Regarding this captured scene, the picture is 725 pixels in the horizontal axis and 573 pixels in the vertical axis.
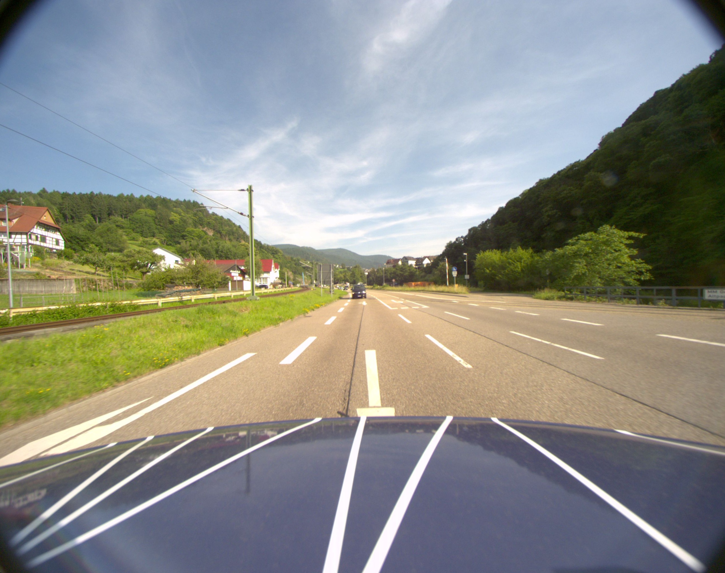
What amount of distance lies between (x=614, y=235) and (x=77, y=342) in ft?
111

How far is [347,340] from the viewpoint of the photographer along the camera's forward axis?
26.9ft

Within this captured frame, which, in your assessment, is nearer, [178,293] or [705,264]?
[178,293]

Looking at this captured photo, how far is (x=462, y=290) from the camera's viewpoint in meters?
32.7

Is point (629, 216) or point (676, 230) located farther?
point (629, 216)

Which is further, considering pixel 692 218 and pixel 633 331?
pixel 692 218

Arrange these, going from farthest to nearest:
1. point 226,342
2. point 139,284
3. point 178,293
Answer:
point 139,284, point 178,293, point 226,342

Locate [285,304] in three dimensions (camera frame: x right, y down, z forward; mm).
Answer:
(-5361, 1056, 17437)

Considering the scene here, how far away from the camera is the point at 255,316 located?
528 inches

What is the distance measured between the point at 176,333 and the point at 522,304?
63.3 feet

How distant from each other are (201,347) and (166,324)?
79.8 inches

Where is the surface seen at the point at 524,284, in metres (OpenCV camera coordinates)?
(22.74, -0.69, 36.10)

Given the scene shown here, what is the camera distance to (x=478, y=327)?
30.7 feet

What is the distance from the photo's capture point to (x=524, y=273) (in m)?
36.6

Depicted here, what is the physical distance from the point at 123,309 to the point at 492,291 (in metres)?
43.4

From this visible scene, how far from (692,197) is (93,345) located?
10726cm

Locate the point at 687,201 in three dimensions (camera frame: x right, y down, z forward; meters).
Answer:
(81.93, -22.23, 64.42)

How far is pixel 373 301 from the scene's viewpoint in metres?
28.1

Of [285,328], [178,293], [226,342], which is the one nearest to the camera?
[226,342]

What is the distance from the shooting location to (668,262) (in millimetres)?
64485

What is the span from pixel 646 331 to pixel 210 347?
1267 centimetres

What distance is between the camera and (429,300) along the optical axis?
24.7 m

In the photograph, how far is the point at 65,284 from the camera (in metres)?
30.8
